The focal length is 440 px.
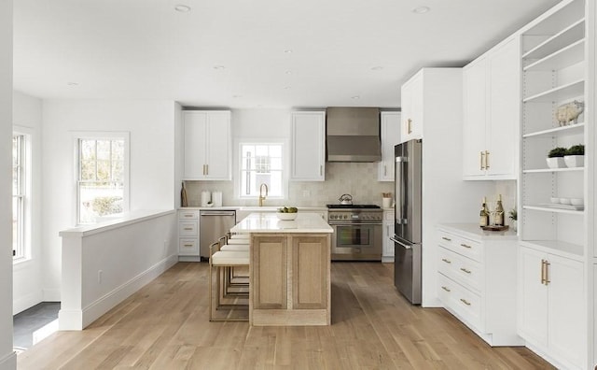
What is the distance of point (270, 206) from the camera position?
7652 mm

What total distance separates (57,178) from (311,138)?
161 inches

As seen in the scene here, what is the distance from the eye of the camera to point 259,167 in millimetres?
7809

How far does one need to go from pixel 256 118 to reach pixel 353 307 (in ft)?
13.9

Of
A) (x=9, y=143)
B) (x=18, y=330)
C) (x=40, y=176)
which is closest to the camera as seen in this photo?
(x=9, y=143)

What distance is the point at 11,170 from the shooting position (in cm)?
272

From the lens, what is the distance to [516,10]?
3316 mm

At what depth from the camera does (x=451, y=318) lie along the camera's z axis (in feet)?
14.0

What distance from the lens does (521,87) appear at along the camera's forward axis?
132 inches

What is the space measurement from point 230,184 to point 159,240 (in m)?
1.83

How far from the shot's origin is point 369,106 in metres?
7.44

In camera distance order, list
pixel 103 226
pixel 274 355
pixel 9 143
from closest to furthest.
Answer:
pixel 9 143
pixel 274 355
pixel 103 226

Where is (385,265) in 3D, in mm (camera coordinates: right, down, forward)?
(1393, 1289, 7012)

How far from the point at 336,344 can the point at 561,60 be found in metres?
2.72

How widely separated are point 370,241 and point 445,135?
2995 millimetres

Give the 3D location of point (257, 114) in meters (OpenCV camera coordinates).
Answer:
(-0.72, -1.25, 7.77)

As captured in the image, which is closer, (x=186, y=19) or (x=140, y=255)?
(x=186, y=19)

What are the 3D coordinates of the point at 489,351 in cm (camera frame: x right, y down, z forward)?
(147, 129, 339)

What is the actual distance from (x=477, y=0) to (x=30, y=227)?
6583 mm

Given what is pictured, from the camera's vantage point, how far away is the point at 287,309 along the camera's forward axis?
400 centimetres

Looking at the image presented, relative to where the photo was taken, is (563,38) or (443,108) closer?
(563,38)

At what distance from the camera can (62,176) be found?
684 centimetres

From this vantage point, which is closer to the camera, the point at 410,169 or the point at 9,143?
the point at 9,143
